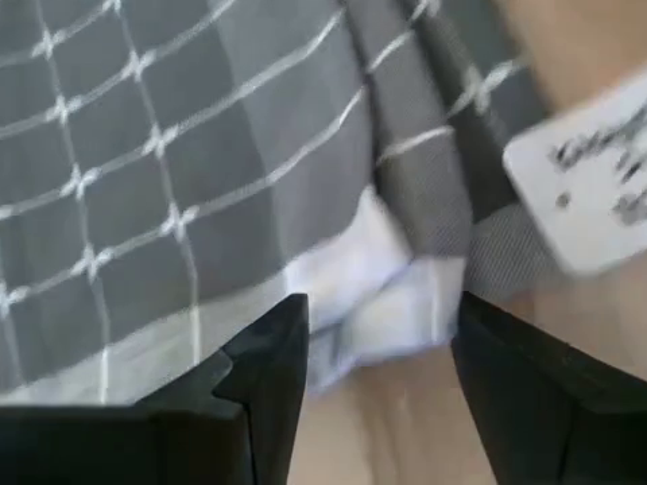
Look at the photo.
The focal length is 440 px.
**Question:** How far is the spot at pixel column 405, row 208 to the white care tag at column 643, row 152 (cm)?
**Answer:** Straight line: 5.9 cm.

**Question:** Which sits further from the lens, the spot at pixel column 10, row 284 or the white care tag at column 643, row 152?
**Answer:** It would be the spot at pixel column 10, row 284.

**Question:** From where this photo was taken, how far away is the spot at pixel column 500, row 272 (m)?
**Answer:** Looks like 0.112 m.

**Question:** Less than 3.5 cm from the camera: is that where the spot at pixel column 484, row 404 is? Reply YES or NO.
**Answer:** NO

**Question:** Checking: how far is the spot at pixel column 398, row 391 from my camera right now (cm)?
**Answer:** It's roughly 12.0 cm from the lens.

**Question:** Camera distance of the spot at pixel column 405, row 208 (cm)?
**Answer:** It's 11.1 cm away.

